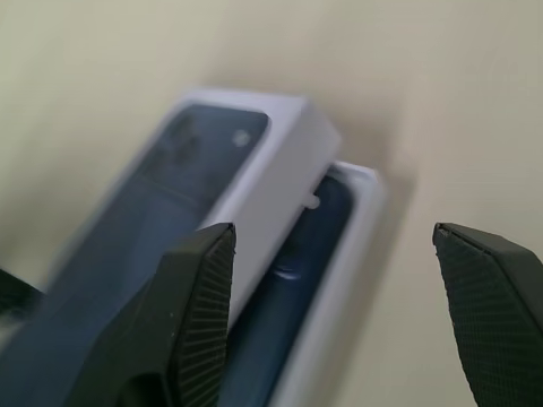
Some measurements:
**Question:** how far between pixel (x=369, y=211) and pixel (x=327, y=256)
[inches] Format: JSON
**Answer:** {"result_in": 0.9}

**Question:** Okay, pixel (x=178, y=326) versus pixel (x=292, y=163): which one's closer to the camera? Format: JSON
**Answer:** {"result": "pixel (x=178, y=326)"}

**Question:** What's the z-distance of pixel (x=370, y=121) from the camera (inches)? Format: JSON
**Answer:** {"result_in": 7.3}

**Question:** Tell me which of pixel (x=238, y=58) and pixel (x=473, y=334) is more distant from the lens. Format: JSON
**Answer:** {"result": "pixel (x=238, y=58)"}

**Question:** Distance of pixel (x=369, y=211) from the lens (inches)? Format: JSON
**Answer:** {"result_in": 6.3}

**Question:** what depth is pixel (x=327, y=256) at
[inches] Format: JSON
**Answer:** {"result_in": 6.0}

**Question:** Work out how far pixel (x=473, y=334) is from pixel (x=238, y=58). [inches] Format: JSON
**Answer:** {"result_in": 7.8}

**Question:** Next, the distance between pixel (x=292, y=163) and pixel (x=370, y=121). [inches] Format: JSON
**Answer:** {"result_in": 2.2}

